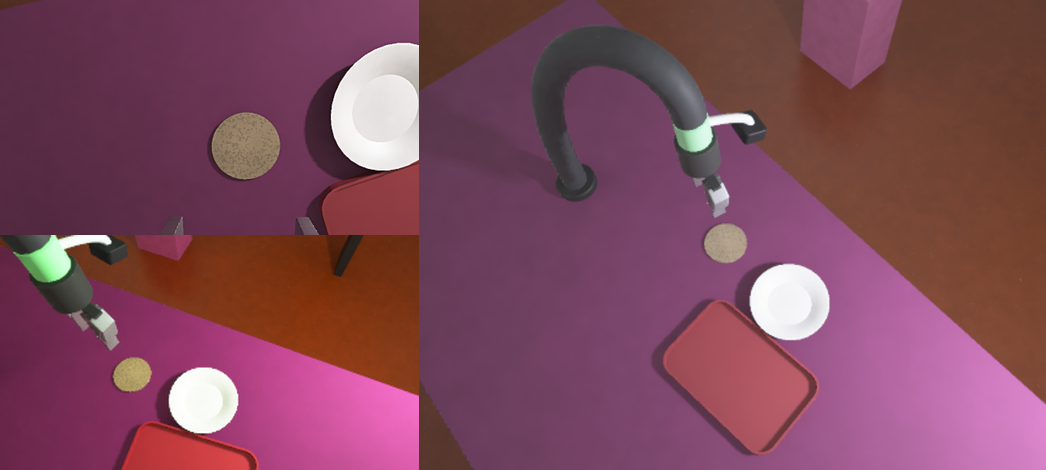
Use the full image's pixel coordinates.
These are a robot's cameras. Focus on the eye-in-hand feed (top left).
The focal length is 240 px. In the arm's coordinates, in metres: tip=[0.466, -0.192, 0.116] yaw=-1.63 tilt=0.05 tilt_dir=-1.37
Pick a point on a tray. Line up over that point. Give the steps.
Tray: at (411, 211)
Where the gripper would land: (233, 155)
Gap right in the picture ≈ 0.261 m
Gap up in the picture ≈ -0.088 m
Picture right, in the arm's axes = (cos(yaw), sin(yaw)) = (cos(-1.63), sin(-1.63)) = (-0.059, -0.998)
Picture up, in the arm's axes = (-sin(yaw), cos(yaw)) = (0.998, -0.059)
Move = gap right × picture right + gap up × picture up = 0.261 × (-0.059, -0.998) + (-0.088) × (0.998, -0.059) = (-0.103, -0.255) m
New position = tip + move = (0.466, -0.192) + (-0.103, -0.255) = (0.363, -0.447) m
Length of the move = √((-0.103)² + (-0.255)²) = 0.275 m
Lined up to begin with (within 0.02 m)? 0.275 ≥ 0.02, so no
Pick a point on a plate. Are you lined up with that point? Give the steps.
Plate: at (392, 107)
Where the gripper would land: (233, 155)
Gap right in the picture ≈ 0.207 m
Gap up in the picture ≈ 0.063 m
Picture right, in the arm's axes = (cos(yaw), sin(yaw)) = (cos(-1.63), sin(-1.63)) = (-0.059, -0.998)
Picture up, in the arm's axes = (-sin(yaw), cos(yaw)) = (0.998, -0.059)
Move = gap right × picture right + gap up × picture up = 0.207 × (-0.059, -0.998) + 0.063 × (0.998, -0.059) = (0.051, -0.210) m
New position = tip + move = (0.466, -0.192) + (0.051, -0.210) = (0.517, -0.402) m
Length of the move = √(0.051² + (-0.210)²) = 0.216 m
Lined up (within 0.02 m)? 0.216 ≥ 0.02, so no
